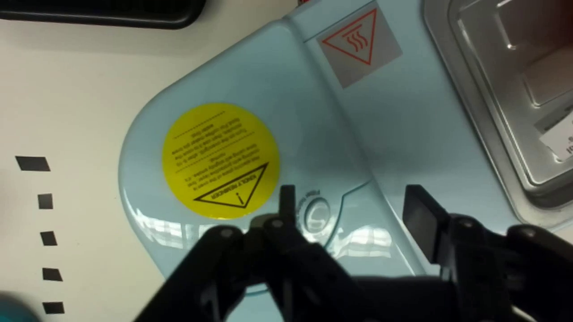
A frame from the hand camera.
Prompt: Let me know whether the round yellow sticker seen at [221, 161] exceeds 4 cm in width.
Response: yes

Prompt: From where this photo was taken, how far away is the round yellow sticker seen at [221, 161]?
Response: about 176 mm

